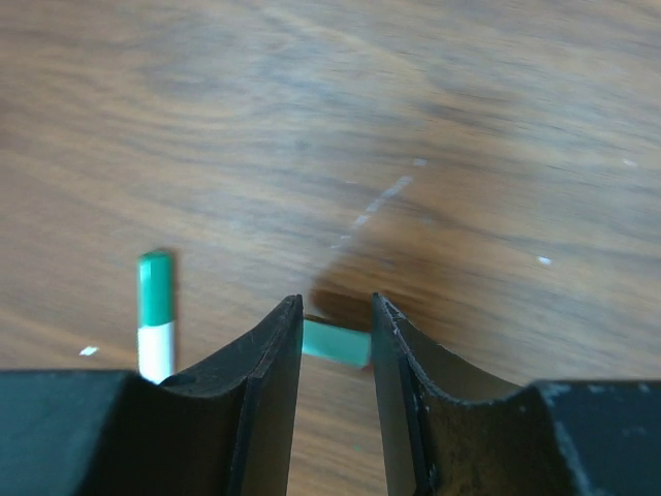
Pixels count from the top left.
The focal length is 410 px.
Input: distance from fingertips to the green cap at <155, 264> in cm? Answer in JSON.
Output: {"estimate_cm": 7.7}
